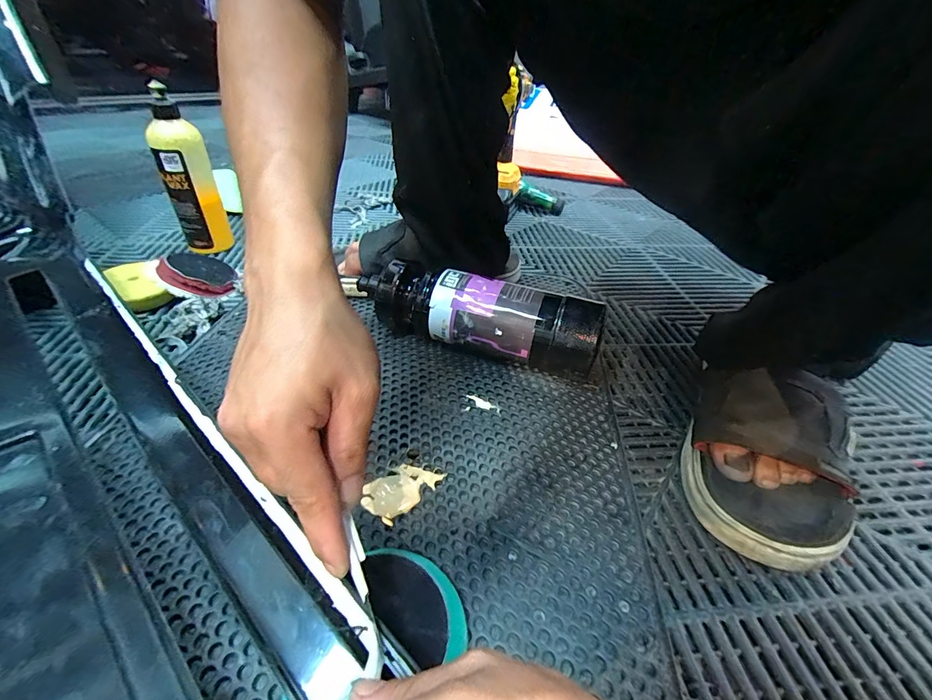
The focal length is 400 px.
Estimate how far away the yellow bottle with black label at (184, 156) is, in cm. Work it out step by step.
Edge pixels: (151, 80), (219, 253)
True size ≈ 26.1 cm
Apparent size = √((219 - 151)² + (253 - 80)²) = 186 px
Distance from the camera = focal length · true size / apparent size = 400 · 26.1 / 186 = 56.1 cm
